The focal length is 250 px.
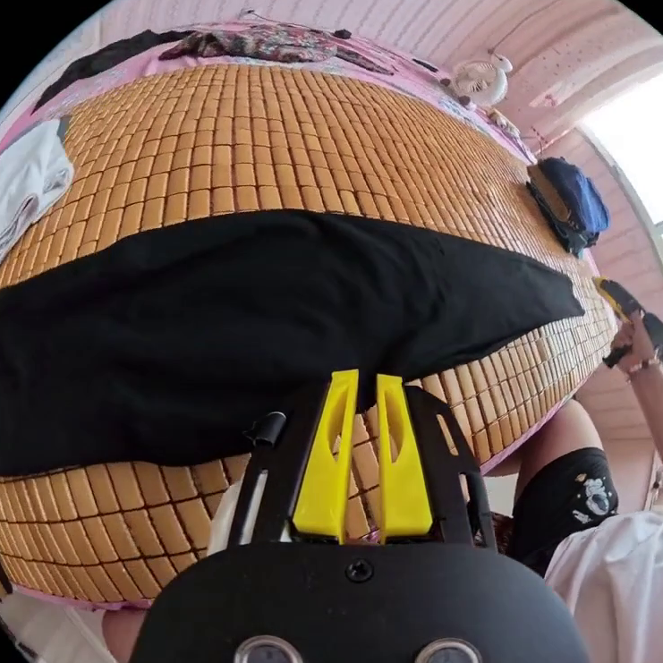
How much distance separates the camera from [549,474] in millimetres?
246

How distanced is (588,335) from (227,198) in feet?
2.523

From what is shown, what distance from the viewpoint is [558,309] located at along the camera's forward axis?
0.351m

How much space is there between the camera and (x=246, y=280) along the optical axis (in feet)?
0.618

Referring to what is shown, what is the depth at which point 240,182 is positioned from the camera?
9.09 inches

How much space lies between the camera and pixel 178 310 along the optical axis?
165 mm

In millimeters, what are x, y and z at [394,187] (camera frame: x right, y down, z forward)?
(77, -197, 308)

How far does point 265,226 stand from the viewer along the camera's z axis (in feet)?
0.677

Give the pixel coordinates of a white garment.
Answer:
[8, 194]

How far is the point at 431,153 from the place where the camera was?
0.386 metres

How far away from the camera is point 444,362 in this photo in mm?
224

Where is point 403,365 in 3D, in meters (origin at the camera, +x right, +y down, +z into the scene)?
(0.060, 0.028, 0.204)

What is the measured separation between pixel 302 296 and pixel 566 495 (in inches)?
16.82

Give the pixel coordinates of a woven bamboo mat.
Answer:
[276,149]

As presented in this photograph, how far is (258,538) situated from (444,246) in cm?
31.7

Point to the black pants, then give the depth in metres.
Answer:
(242, 328), 0.175 metres

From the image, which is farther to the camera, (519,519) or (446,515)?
(519,519)

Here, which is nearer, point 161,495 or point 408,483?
point 408,483

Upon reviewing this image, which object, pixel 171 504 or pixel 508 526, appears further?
pixel 508 526

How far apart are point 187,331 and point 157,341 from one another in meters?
0.023
